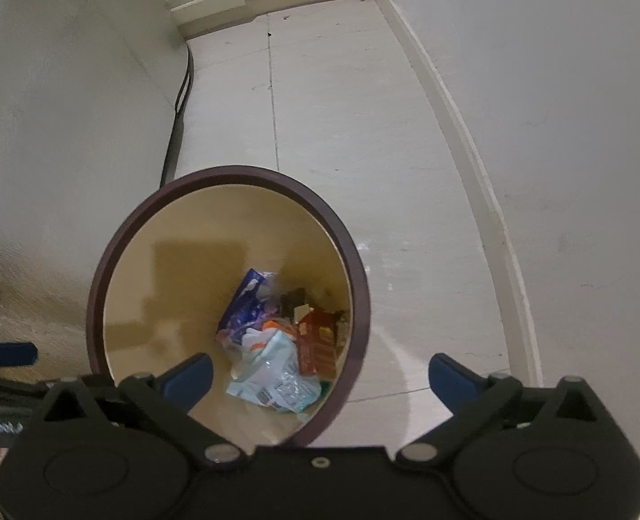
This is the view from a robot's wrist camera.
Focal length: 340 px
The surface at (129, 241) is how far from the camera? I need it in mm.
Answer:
272 millimeters
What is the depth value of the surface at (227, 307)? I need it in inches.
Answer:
17.9 inches
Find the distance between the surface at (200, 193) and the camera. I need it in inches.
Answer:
11.0 inches
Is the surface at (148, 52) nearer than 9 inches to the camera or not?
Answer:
no
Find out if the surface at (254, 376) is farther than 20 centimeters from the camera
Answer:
yes
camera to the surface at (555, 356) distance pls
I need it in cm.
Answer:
31.3 centimeters
